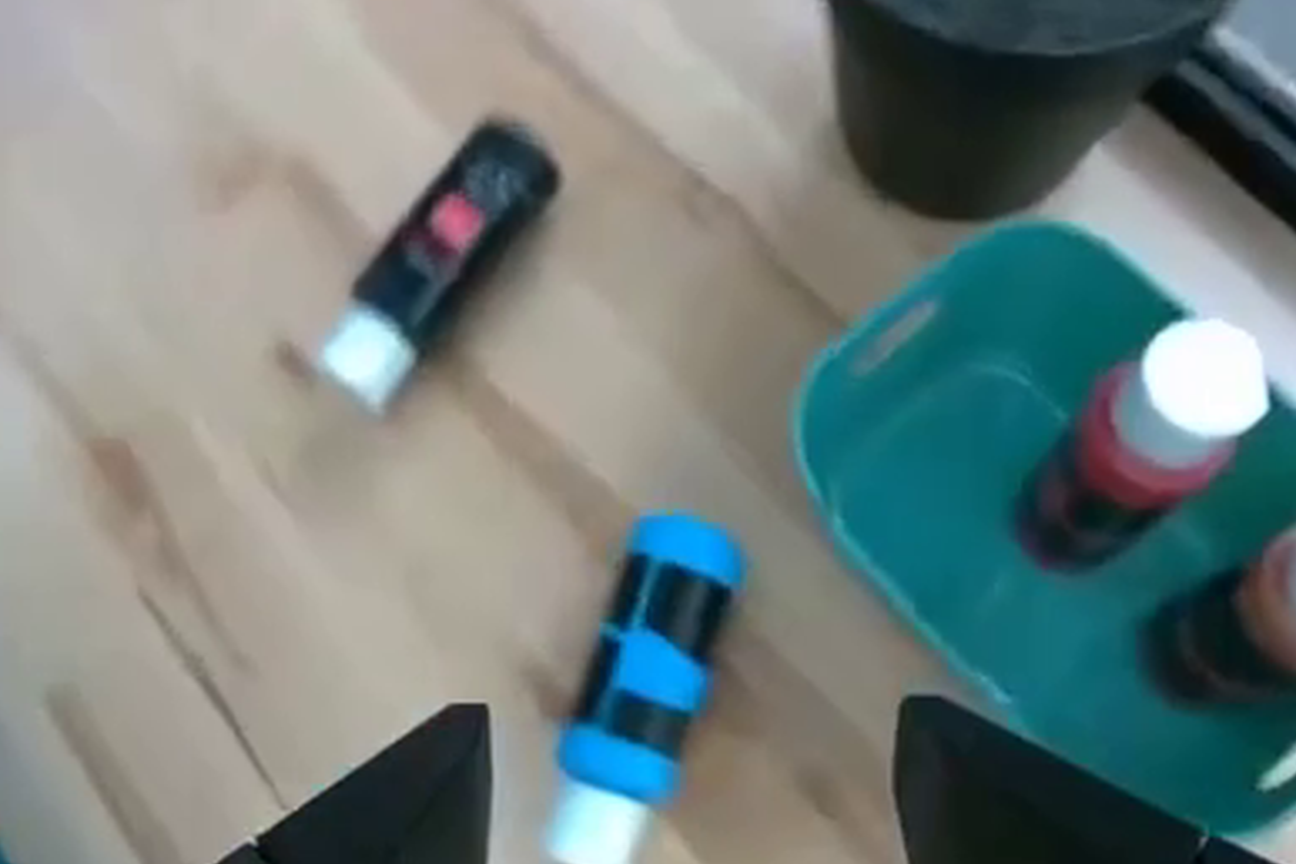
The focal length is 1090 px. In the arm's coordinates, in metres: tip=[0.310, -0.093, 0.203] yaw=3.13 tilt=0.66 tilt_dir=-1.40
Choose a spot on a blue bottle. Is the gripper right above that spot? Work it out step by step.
Blue bottle: pixel (641, 694)
Where the gripper would land: (757, 849)
Error right in the image ≈ -0.028 m
Error up in the image ≈ 0.040 m
Image right, in the arm's axes = (cos(yaw), sin(yaw)) = (cos(3.13), sin(3.13)) = (-1.000, 0.012)
Image up, in the arm's axes = (-sin(yaw), cos(yaw)) = (-0.012, -1.000)
Move = error right × image right + error up × image up = -0.028 × (-1.000, 0.012) + 0.040 × (-0.012, -1.000) = (0.028, -0.040) m
Goal = tip + move = (0.310, -0.093) + (0.028, -0.040) = (0.338, -0.133) m
Distance to move = √(0.028² + (-0.040)²) = 0.049 m
Lined up (within 0.02 m)? 0.049 ≥ 0.02, so no
